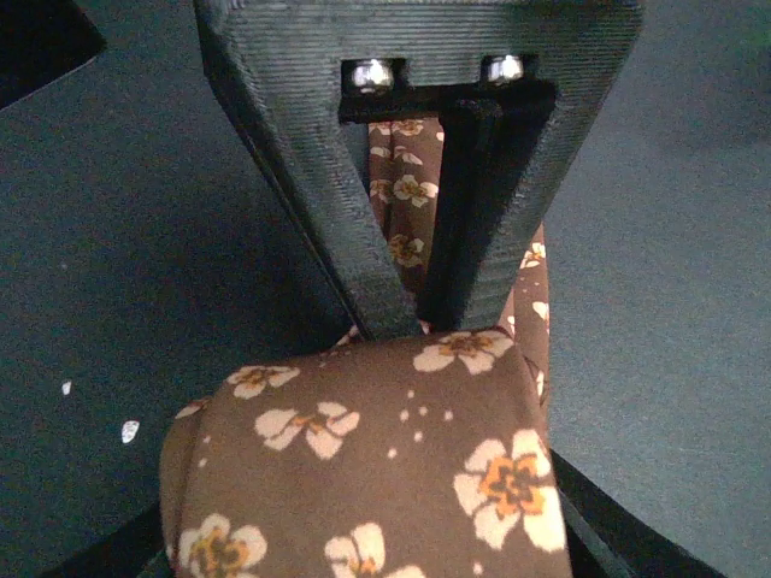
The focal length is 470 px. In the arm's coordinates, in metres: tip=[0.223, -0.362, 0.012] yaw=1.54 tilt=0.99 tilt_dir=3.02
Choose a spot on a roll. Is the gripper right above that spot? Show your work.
Roll: pixel (363, 471)
Spot straight below the gripper: (389, 455)
Offset right in the image ≈ -0.009 m
Offset up in the image ≈ -0.010 m
Image right, in the arm's axes = (cos(yaw), sin(yaw)) = (cos(1.54), sin(1.54)) = (0.031, 1.000)
Image up, in the arm's axes = (-sin(yaw), cos(yaw)) = (-1.000, 0.031)
Move = offset right × image right + offset up × image up = -0.009 × (0.031, 1.000) + (-0.010) × (-1.000, 0.031) = (0.010, -0.009) m
Target = tip + move = (0.223, -0.362) + (0.010, -0.009) = (0.233, -0.371) m
Distance to move = √(0.010² + (-0.009)²) = 0.013 m
Lined up (within 0.02 m)? 0.013 < 0.02, so yes
